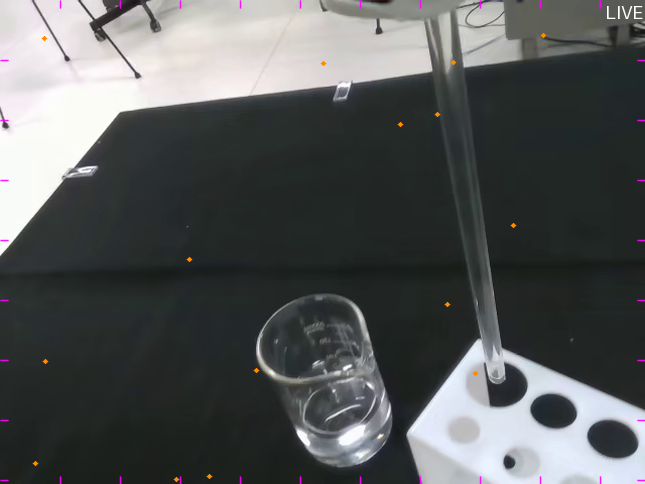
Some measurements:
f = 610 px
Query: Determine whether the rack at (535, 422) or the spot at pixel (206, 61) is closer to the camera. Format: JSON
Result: {"answer": "rack at (535, 422)"}
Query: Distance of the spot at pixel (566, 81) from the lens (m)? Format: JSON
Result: {"answer_m": 0.681}
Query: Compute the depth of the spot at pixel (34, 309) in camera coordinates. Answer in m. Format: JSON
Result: {"answer_m": 0.612}
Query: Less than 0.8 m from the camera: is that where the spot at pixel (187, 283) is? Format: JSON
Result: {"answer": true}
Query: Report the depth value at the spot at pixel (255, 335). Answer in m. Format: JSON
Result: {"answer_m": 0.512}
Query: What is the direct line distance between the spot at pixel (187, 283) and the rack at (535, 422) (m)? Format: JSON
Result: {"answer_m": 0.369}
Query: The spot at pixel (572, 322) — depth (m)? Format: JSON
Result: {"answer_m": 0.445}
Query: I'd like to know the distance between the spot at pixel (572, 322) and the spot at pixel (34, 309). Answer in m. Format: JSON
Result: {"answer_m": 0.493}
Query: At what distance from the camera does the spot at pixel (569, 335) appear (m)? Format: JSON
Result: {"answer_m": 0.437}
